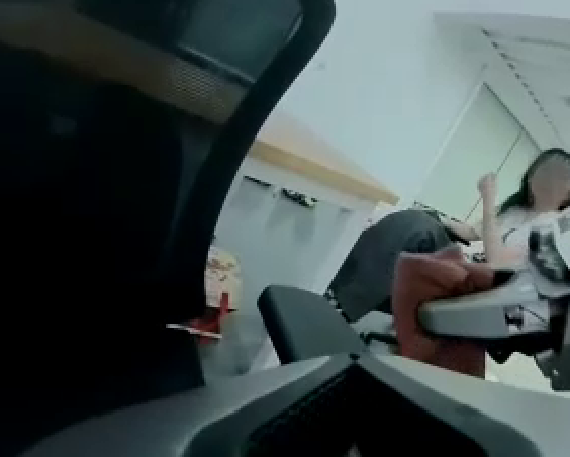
Find the distance between the point at (215, 79) and the camera. Roughly is fine. Maybe 1ft.
Distance of the point at (427, 112) from the lens? Roughly is fine. Its depth is about 10ft.
Where along the depth axis is the point at (334, 29), counting from the camera? Roughly is fine. About 8ft.
From where the camera sits, does the point at (381, 138) lie nearer than the point at (251, 227)? Reply YES or NO. NO.
Please compute the straight-line distance between the point at (381, 138) and the point at (334, 29). Roughly is fine. It's about 4ft.
Estimate the true distance between the point at (215, 79) and the point at (427, 112). Roughly is fine. They're about 11ft apart.
